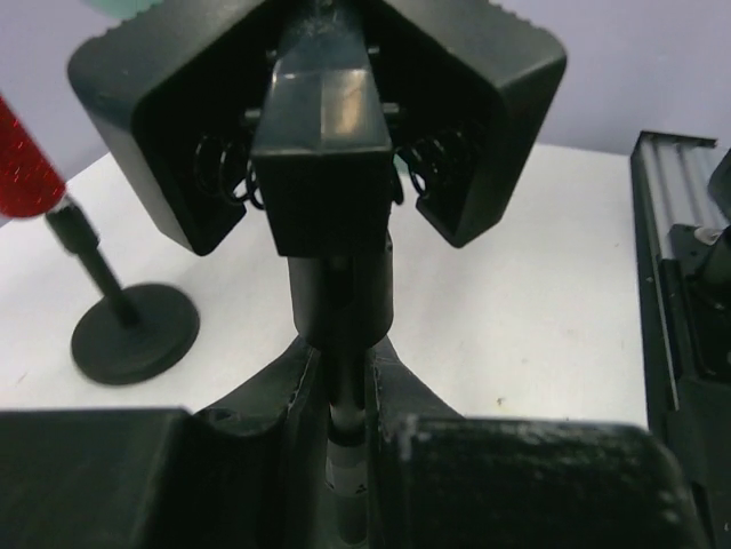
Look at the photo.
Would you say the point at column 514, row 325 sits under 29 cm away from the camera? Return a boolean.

False

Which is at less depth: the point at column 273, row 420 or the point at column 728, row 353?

The point at column 273, row 420.

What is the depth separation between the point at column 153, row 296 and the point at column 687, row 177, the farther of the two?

13.6 cm.

